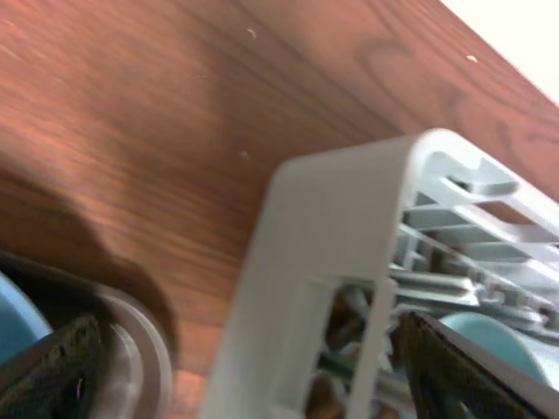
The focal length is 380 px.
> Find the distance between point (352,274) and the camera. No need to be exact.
15 cm
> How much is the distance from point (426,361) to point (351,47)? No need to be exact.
24 cm
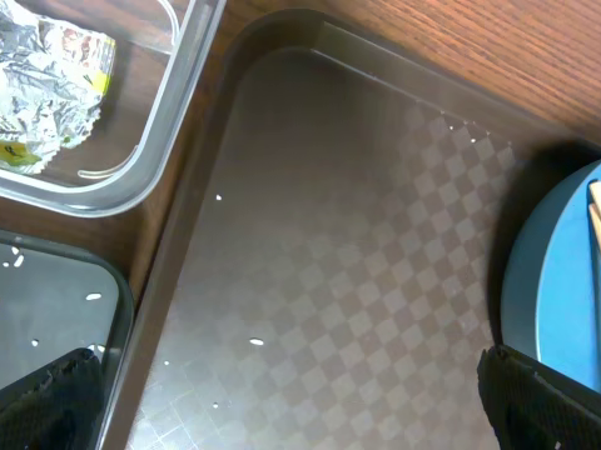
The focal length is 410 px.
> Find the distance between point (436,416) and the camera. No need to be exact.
24 cm
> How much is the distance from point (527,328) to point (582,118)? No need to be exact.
17 cm
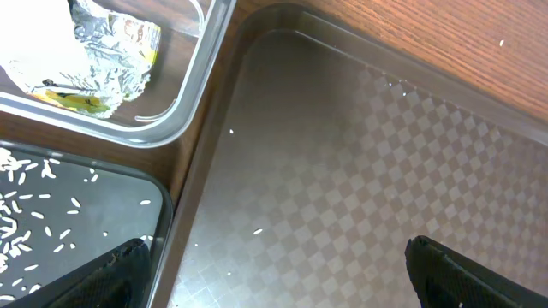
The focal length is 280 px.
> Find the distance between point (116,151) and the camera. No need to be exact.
19 cm
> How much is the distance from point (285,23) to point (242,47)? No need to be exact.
4 cm
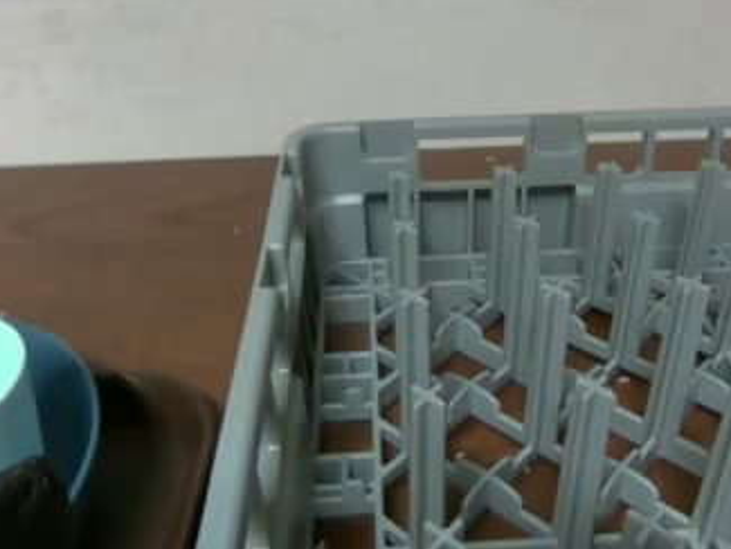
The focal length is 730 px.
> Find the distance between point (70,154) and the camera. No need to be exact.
62 cm
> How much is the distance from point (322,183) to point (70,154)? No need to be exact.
31 cm
